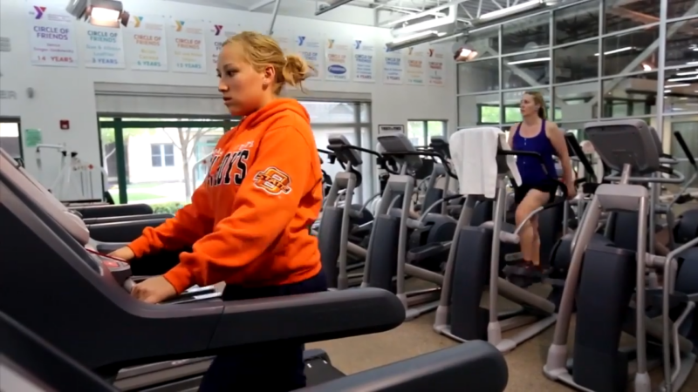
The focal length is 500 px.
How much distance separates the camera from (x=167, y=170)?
328 inches

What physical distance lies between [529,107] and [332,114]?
6087 mm

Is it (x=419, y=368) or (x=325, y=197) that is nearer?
(x=419, y=368)

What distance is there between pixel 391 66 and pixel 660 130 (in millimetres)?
4883

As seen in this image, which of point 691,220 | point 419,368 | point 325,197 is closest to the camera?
point 419,368

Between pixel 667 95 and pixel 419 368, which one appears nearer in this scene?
pixel 419 368

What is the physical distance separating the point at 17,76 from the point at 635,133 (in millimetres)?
7297

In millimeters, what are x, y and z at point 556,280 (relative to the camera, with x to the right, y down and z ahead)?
(1317, 541, 3184)

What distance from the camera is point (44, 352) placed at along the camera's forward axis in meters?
0.73

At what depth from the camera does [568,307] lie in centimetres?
267

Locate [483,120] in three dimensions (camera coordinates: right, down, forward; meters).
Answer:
(2.88, -1.61, 10.72)

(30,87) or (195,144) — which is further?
(195,144)

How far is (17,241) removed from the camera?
74cm

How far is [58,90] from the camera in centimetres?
696

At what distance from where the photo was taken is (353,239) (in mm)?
5152

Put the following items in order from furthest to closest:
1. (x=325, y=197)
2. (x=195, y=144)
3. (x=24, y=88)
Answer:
1. (x=195, y=144)
2. (x=24, y=88)
3. (x=325, y=197)

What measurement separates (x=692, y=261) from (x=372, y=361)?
2.07 meters

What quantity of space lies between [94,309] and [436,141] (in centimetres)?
491

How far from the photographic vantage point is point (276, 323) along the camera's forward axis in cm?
101

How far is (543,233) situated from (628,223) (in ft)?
2.76

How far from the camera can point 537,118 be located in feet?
13.3

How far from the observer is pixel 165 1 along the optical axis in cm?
771

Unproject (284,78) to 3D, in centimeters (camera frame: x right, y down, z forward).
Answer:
(-18, -33, 139)
